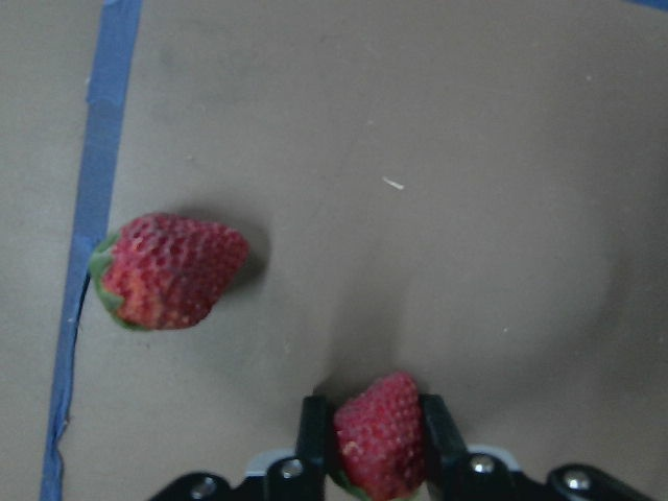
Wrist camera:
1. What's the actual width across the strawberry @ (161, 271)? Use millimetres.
about 34 millimetres
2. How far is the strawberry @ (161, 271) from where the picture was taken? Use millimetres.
about 119 millimetres
